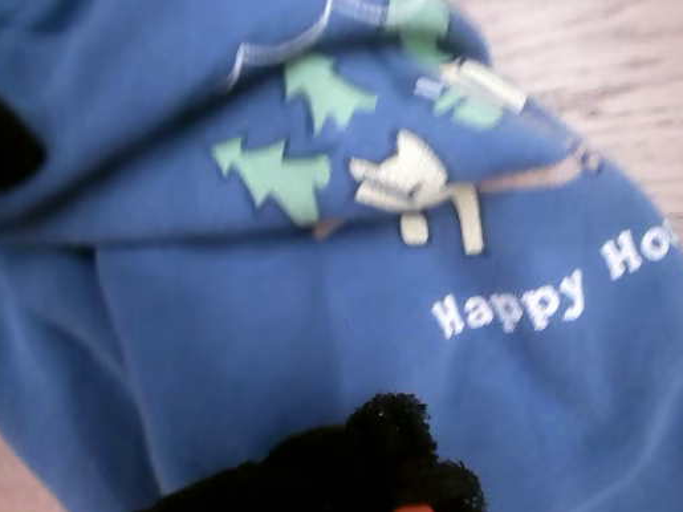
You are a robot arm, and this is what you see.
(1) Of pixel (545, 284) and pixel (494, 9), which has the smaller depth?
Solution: pixel (545, 284)
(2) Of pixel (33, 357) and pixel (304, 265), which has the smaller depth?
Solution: pixel (304, 265)
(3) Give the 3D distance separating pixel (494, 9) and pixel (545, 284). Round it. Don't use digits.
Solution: nine centimetres
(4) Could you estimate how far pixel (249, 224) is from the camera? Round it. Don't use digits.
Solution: twelve centimetres
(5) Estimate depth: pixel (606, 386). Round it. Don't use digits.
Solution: twelve centimetres
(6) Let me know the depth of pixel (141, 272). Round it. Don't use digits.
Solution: twelve centimetres
